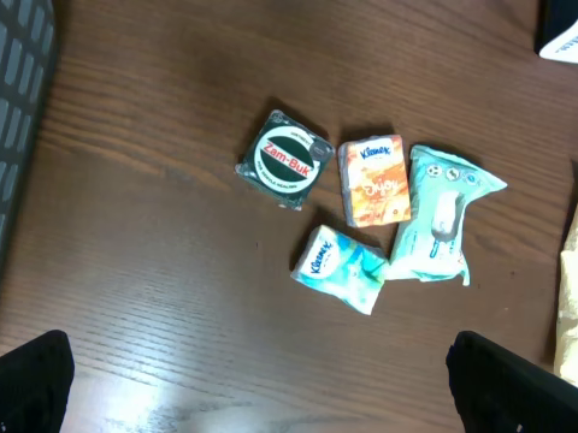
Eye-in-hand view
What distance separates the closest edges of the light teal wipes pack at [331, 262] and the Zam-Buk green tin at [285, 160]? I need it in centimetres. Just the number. 2
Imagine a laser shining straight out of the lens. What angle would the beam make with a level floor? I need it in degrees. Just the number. 77
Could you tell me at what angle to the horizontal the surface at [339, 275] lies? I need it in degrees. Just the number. 6
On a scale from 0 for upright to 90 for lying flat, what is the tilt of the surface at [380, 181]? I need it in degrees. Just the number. 86
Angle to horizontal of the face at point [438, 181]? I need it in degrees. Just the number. 22
